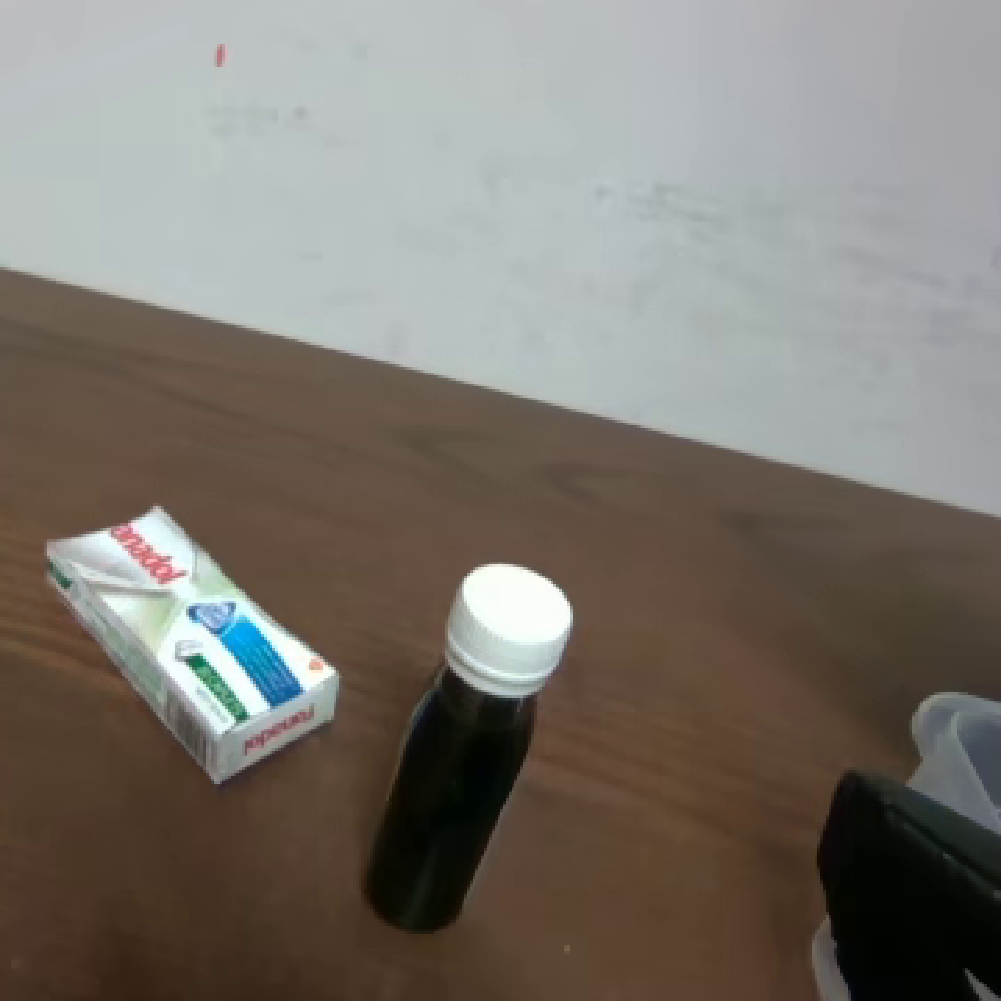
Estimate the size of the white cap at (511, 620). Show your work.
True size ≈ 3.3 cm
Opposite edges: (486, 690), (530, 570)
Size in the image = sqrt((530 - 486)^2 + (690 - 570)^2) = 128 px
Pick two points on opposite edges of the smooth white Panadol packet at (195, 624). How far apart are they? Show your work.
True size ≈ 4.9 cm
Opposite edges: (131, 682), (237, 588)
Size in the image = sqrt((237 - 131)^2 + (682 - 588)^2) = 142 px
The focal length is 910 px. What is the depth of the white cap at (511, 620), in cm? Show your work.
Distance = focal length * true size / size in the image = 910 * 3.3 / 128 = 23.5 cm
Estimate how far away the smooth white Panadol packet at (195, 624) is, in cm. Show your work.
Distance = focal length * true size / size in the image = 910 * 4.9 / 142 = 31.4 cm
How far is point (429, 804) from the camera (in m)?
0.24
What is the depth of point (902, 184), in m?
0.51
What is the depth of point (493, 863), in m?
0.29
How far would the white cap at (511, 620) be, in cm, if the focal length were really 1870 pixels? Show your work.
Distance = focal length * true size / size in the image = 1870 * 3.3 / 128 = 48.2 cm
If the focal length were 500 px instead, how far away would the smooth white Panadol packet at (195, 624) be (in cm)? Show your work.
Distance = focal length * true size / size in the image = 500 * 4.9 / 142 = 17.3 cm
